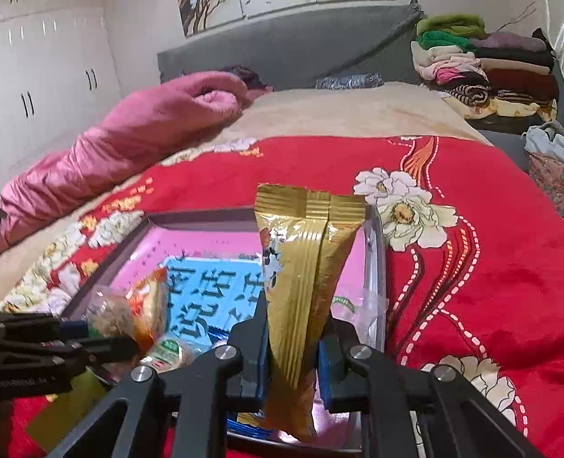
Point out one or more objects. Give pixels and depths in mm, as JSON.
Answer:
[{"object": "gold pack", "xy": [302, 300], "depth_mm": 85}]

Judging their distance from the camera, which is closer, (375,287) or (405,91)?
(375,287)

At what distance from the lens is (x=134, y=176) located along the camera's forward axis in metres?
0.731

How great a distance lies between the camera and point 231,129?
0.910 m

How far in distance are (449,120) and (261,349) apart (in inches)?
31.14

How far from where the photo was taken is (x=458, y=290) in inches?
6.95

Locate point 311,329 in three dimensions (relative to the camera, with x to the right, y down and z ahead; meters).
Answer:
(0.009, 0.033, 0.086)

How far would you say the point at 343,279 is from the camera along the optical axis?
0.228m

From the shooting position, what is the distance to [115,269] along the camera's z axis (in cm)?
29.7

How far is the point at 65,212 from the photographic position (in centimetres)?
61.3

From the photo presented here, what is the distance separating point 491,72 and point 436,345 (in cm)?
162.9

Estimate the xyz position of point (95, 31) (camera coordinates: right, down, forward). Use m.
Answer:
(-1.998, -2.065, 1.836)

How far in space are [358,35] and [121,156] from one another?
1721mm

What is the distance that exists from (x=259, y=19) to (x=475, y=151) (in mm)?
2125

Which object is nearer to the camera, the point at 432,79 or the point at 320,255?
the point at 320,255

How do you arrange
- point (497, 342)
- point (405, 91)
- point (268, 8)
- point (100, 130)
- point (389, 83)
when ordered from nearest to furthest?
point (497, 342)
point (100, 130)
point (405, 91)
point (389, 83)
point (268, 8)

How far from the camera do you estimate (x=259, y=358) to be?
0.260 ft

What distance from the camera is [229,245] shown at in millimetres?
307
